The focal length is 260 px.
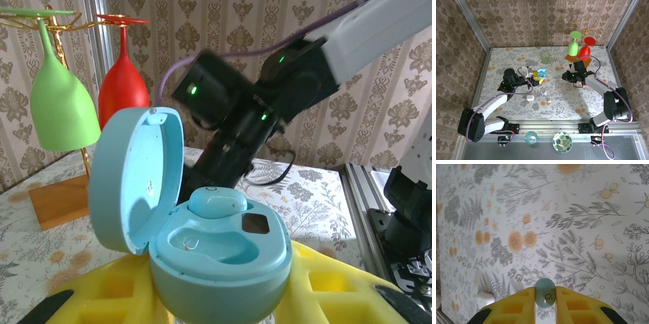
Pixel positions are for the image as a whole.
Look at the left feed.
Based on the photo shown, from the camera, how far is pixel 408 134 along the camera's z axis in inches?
25.98

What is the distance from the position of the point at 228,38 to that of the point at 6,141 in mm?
557

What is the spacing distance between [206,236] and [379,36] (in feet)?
0.97

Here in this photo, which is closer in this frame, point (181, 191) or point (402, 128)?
point (181, 191)

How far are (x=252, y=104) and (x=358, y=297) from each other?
0.26 meters

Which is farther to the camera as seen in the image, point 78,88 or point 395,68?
point 395,68

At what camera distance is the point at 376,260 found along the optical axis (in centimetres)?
43.5

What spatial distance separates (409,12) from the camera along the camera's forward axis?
0.849 ft

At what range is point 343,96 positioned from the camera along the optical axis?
2.161 ft

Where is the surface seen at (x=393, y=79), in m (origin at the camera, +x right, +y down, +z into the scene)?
(0.414, -0.197, 0.615)

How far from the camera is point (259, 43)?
25.71 inches

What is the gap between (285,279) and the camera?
64mm

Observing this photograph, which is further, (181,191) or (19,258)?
(19,258)

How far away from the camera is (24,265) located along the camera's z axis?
392 millimetres

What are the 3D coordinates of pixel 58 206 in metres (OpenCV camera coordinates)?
(-0.298, 0.083, 0.487)

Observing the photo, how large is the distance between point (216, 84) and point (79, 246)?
13.78 inches

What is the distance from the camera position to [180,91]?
276 mm
